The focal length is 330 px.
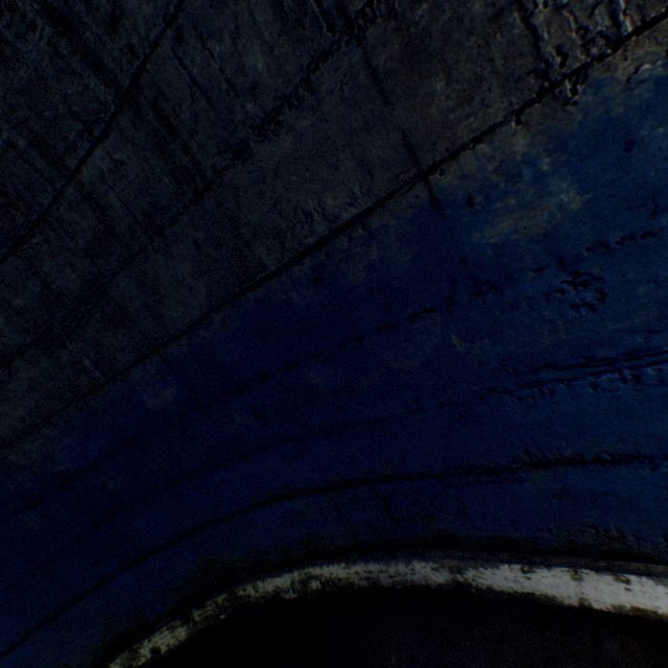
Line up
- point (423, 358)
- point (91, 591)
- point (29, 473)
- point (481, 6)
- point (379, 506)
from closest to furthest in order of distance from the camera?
point (481, 6)
point (423, 358)
point (379, 506)
point (29, 473)
point (91, 591)

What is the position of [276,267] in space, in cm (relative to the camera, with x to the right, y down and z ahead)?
(-19, -22, 112)

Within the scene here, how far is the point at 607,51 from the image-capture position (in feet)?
1.92

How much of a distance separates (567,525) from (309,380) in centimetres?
104

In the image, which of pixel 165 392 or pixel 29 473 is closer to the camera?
pixel 165 392

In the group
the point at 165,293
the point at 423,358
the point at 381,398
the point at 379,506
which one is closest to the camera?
the point at 423,358

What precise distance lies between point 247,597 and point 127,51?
8.60ft

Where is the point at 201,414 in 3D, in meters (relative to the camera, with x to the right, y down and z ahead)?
(-0.64, 0.39, 1.63)

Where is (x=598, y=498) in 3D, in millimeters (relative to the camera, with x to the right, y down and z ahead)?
(833, 518, 1052)

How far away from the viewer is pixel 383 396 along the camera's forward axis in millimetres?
1209

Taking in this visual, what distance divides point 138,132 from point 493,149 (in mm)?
1053

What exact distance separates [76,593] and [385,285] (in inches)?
104

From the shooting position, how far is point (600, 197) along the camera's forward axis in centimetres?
69

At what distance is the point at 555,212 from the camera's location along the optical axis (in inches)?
28.8

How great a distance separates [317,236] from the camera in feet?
3.29

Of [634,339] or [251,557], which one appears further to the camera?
[251,557]

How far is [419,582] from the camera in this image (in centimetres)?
157

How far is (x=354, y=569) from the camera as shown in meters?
1.75

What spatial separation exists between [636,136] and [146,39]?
3.87 ft

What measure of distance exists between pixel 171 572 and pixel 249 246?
214 centimetres

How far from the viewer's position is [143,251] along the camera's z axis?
1.29m

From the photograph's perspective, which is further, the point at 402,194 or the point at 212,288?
the point at 212,288

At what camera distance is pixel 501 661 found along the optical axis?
122 centimetres
